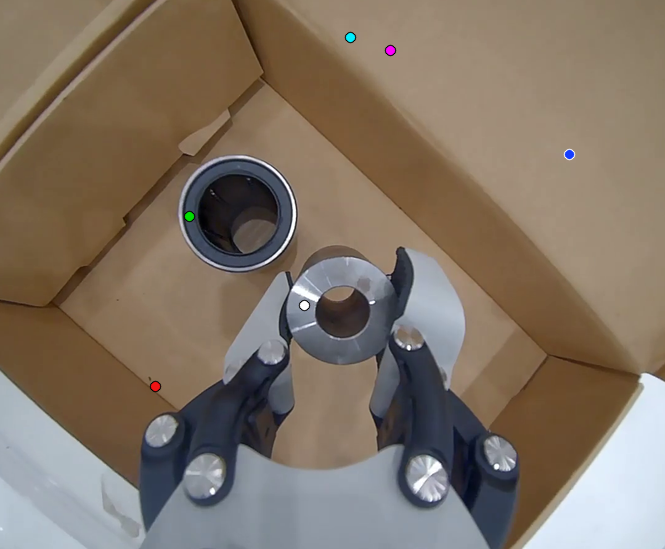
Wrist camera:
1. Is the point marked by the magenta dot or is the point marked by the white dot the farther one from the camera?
The point marked by the magenta dot is farther.
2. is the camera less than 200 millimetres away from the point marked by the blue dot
yes
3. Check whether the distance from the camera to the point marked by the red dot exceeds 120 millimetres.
yes
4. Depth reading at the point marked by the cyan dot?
129 millimetres from the camera.
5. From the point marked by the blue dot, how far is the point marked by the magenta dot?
Close to 91 millimetres.
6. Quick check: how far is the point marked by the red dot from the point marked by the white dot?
About 149 millimetres.
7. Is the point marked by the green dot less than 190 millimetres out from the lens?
yes
